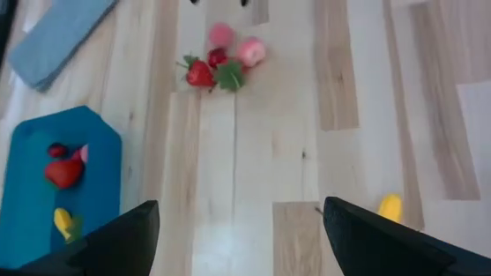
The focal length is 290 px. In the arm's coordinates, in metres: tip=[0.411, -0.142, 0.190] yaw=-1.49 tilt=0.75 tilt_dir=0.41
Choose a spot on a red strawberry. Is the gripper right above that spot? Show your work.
Red strawberry: pixel (63, 171)
Where the gripper would land: (280, 244)
Error right in the image ≈ -0.268 m
Error up in the image ≈ 0.096 m
Image right, in the arm's axes = (cos(yaw), sin(yaw)) = (cos(-1.49), sin(-1.49)) = (0.081, -0.997)
Image up, in the arm's axes = (-sin(yaw), cos(yaw)) = (0.997, 0.081)
Move = error right · image right + error up · image up = -0.268 · (0.081, -0.997) + 0.096 · (0.997, 0.081) = (0.074, 0.275) m
Goal = tip + move = (0.411, -0.142) + (0.074, 0.275) = (0.485, 0.133) m
Length of the move = √(0.074² + 0.275²) = 0.285 m
Lined up (within 0.02 m)? 0.285 ≥ 0.02, so no
